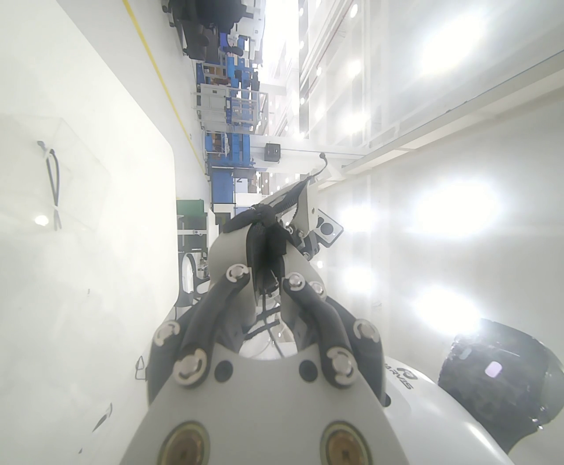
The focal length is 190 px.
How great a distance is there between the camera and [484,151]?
2.230 metres

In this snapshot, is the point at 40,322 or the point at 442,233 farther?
the point at 442,233

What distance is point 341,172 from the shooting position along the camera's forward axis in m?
4.729

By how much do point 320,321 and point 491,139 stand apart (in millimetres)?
3338

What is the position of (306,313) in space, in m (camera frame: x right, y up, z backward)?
(0.016, -0.037, -0.087)

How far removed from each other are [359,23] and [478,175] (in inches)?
169.88

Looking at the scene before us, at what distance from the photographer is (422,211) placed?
2.873 meters

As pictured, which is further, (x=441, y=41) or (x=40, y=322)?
(x=441, y=41)

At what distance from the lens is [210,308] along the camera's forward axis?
0.085 m

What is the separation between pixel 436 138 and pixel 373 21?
10.475 feet

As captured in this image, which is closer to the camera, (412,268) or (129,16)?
(129,16)

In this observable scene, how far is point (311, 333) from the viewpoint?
0.081m

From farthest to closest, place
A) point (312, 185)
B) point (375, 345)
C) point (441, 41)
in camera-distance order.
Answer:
point (441, 41)
point (312, 185)
point (375, 345)

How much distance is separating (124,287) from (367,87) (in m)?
5.481

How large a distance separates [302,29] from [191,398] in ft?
25.535

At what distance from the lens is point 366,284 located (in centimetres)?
445.0

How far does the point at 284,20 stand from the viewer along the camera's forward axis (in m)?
5.416

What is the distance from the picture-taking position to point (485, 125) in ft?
7.103

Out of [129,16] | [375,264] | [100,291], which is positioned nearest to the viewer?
[100,291]

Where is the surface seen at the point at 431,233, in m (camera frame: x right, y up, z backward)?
(2.279, -0.030, -2.797)

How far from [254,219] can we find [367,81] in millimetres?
5509

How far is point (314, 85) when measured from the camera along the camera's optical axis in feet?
18.651

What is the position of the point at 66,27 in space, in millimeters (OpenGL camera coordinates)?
(-271, 269, -260)
